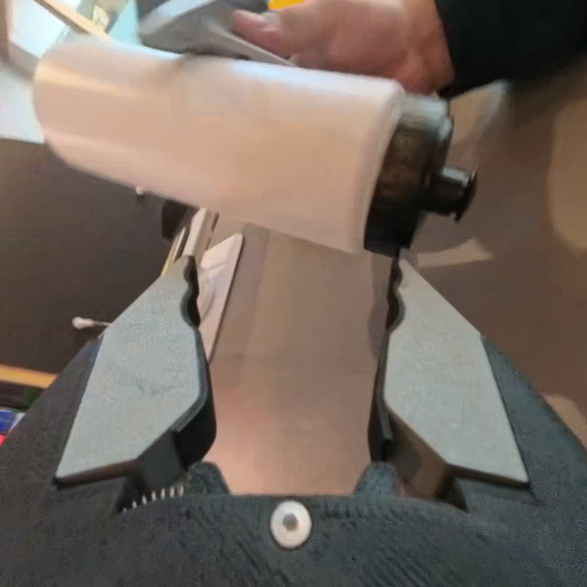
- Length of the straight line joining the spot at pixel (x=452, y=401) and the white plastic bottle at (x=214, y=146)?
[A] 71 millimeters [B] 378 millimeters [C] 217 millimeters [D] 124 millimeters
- D
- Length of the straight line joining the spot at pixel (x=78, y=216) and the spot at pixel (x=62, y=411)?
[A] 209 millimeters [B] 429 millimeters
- B
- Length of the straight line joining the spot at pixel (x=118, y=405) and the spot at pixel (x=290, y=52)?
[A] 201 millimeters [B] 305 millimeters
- A
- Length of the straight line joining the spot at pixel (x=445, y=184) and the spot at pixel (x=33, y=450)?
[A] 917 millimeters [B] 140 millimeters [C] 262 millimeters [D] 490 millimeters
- B
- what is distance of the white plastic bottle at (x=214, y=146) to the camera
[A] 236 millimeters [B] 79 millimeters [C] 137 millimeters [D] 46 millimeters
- C
